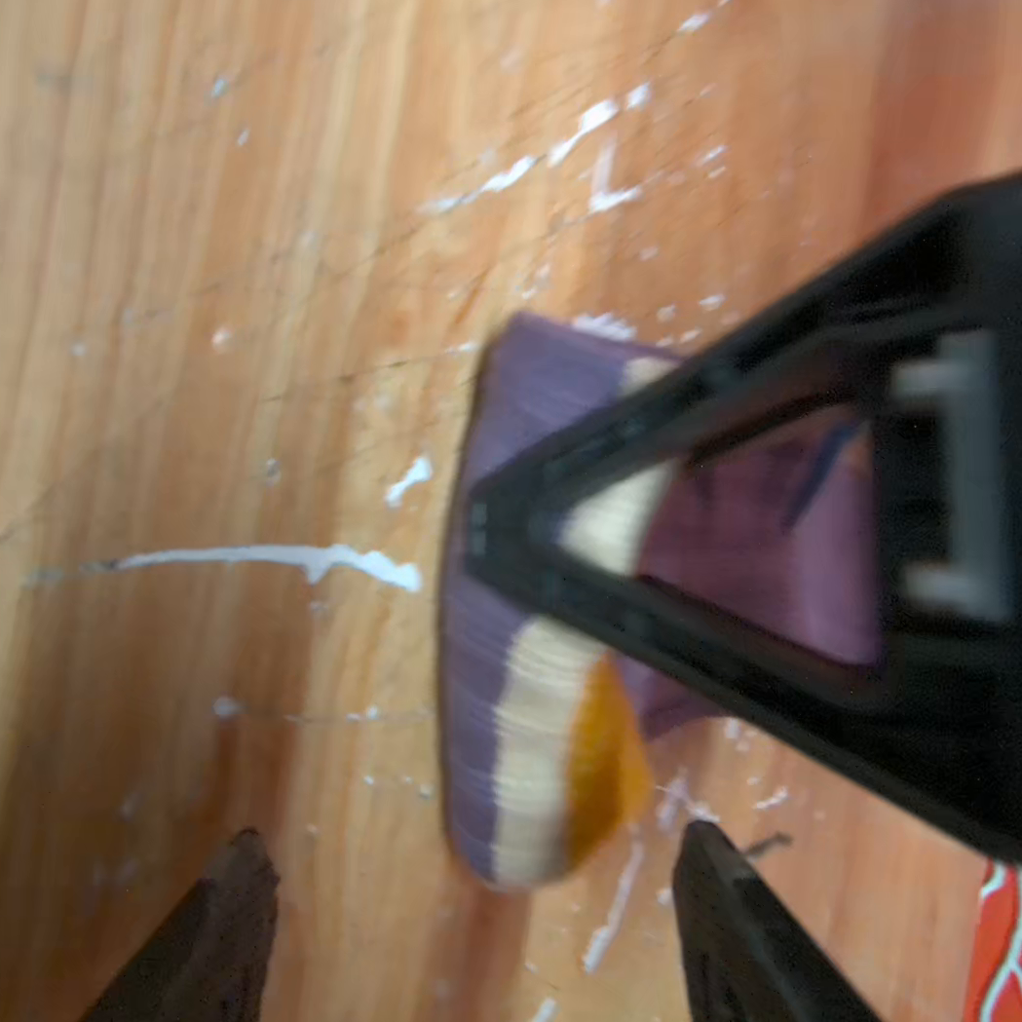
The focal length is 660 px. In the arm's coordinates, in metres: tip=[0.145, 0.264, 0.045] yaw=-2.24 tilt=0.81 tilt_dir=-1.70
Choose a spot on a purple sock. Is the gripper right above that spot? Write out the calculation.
Purple sock: at (481, 700)
Spot straight below the gripper: (363, 781)
Gap right in the image ≈ 0.015 m
Gap up in the image ≈ 0.015 m
Image right, in the arm's axes = (cos(yaw), sin(yaw)) = (cos(-2.24), sin(-2.24)) = (-0.620, -0.784)
Image up, in the arm's axes = (-sin(yaw), cos(yaw)) = (0.784, -0.620)
Move = gap right × image right + gap up × image up = 0.015 × (-0.620, -0.784) + 0.015 × (0.784, -0.620) = (0.002, -0.021) m
New position = tip + move = (0.145, 0.264) + (0.002, -0.021) = (0.147, 0.243) m
Length of the move = √(0.002² + (-0.021)²) = 0.021 m
Lined up (within 0.02 m)? 0.021 ≥ 0.02, so no
